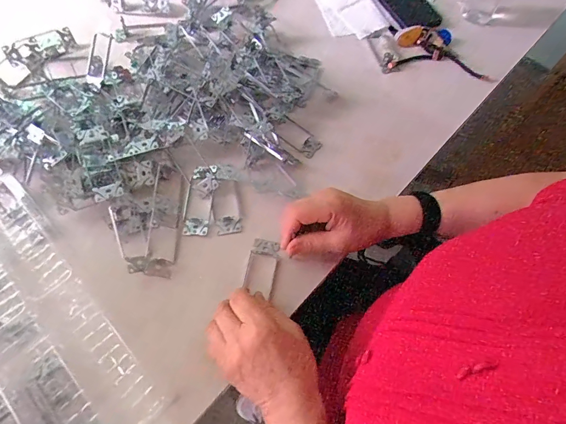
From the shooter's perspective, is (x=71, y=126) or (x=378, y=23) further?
(x=378, y=23)

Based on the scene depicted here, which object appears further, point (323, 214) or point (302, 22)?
point (302, 22)

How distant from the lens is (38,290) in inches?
15.39

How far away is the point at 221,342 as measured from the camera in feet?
1.163

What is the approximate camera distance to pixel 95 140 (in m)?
0.461

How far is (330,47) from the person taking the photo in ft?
1.944

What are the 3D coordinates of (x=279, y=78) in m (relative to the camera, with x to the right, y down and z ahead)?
(-0.005, -0.200, 0.534)

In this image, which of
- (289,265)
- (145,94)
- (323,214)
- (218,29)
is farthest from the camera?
(218,29)

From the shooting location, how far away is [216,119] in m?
0.519

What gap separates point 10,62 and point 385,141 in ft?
1.980

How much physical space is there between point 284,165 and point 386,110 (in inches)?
7.57

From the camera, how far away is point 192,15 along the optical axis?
61.8 cm

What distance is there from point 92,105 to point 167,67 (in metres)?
0.115

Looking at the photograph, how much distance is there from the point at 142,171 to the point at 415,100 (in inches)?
16.82

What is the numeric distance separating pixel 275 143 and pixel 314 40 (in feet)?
0.721

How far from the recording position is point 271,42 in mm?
588

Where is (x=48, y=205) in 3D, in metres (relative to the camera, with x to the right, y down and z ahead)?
(-0.304, -0.009, 0.462)

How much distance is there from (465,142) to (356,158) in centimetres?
16.1

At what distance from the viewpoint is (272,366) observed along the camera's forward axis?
1.084ft

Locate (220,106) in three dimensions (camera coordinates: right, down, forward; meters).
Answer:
(-0.090, -0.152, 0.514)

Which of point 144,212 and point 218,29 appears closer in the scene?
point 144,212

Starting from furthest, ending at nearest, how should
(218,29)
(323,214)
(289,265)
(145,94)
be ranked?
1. (218,29)
2. (145,94)
3. (289,265)
4. (323,214)

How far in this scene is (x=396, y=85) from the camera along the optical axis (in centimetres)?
57.0
